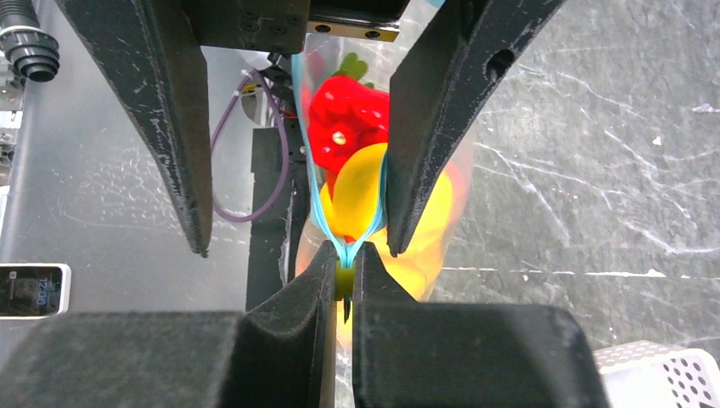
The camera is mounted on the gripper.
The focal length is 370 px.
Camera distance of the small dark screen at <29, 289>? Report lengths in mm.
About 525mm
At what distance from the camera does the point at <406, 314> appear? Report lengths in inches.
About 1.3in
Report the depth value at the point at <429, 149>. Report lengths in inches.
About 4.5in
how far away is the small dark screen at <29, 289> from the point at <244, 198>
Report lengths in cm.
About 33.9cm
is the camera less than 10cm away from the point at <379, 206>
No
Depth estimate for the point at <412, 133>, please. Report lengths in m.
About 0.125m
